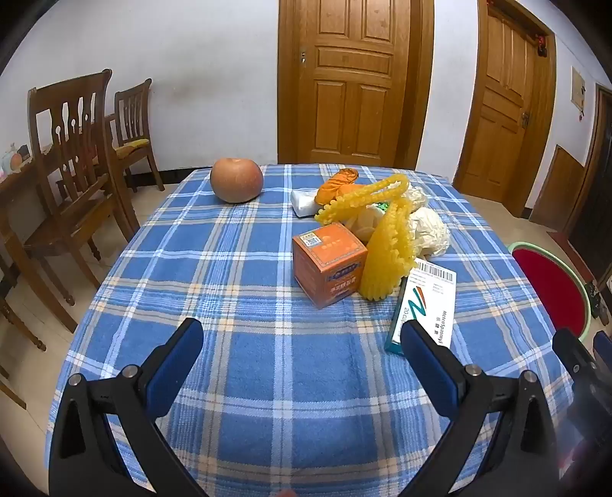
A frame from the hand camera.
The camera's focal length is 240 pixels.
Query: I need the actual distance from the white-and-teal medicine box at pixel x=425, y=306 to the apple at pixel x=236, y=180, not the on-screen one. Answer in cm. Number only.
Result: 26.4
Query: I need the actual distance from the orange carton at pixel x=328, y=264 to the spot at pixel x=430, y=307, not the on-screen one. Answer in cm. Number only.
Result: 9.1
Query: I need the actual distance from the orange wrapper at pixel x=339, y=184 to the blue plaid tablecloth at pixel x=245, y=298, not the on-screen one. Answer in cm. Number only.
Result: 16.1
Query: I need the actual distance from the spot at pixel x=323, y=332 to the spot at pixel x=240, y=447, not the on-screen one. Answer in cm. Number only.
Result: 10.9
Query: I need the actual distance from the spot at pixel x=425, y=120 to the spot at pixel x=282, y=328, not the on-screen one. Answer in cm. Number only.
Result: 164.3
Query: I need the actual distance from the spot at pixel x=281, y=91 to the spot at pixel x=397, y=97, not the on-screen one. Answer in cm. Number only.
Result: 83.8
